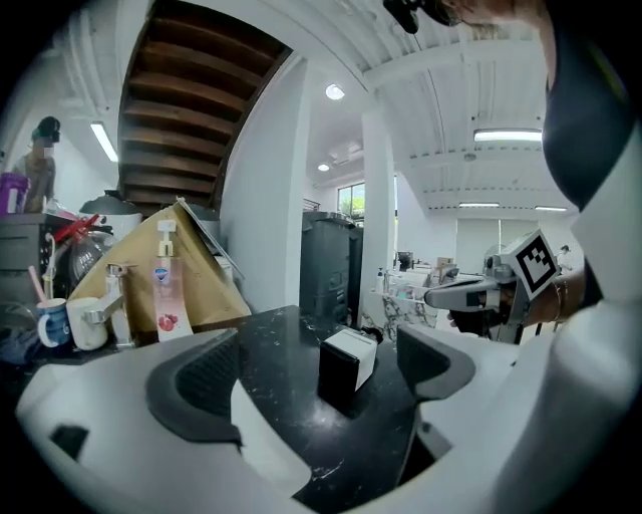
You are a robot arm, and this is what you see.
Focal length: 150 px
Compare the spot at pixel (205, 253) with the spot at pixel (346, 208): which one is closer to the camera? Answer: the spot at pixel (205, 253)
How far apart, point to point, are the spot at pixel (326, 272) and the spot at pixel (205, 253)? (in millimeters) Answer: 806 mm
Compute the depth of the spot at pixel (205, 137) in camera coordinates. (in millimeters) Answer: 1114 mm
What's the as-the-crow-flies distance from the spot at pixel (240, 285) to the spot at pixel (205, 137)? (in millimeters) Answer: 1617 mm
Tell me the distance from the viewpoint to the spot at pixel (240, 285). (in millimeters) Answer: 1274 mm
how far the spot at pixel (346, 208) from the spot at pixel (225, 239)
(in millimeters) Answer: 4374 mm
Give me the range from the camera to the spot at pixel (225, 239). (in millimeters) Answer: 1670 mm
